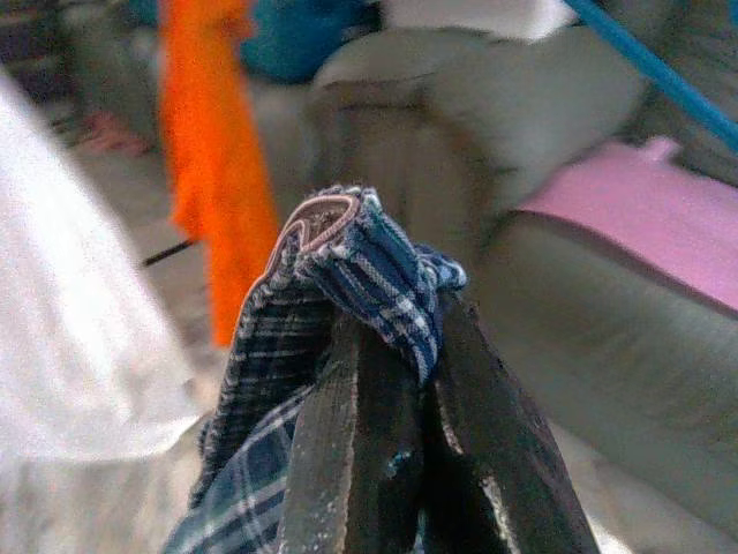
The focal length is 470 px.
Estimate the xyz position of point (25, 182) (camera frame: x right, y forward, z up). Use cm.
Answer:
(-28.5, 38.2, 7.6)

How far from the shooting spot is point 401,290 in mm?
64

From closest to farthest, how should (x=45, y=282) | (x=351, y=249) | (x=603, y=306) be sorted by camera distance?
(x=351, y=249) → (x=45, y=282) → (x=603, y=306)

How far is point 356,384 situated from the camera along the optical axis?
0.061 meters

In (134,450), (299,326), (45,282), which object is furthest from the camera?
(134,450)

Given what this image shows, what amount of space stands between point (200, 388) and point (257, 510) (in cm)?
86.7

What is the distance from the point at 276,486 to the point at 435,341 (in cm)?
5.7

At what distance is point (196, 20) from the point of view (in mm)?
531

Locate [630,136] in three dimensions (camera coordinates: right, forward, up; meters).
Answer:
(0.497, 0.901, 0.268)

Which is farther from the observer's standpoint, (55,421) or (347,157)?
(347,157)

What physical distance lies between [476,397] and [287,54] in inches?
35.84

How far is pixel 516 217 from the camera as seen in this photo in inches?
25.81

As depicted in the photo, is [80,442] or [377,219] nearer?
[377,219]

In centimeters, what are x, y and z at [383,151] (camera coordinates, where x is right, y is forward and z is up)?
(1.7, 81.3, 21.5)

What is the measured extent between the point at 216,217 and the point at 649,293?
566 millimetres

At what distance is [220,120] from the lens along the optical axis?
592mm

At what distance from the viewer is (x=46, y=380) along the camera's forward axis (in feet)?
1.860

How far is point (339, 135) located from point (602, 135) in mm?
467

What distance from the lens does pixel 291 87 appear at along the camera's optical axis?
2.873 ft

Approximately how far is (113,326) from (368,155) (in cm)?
50.6

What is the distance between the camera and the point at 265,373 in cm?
11.1

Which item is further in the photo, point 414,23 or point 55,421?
point 414,23

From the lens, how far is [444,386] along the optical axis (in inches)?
2.47
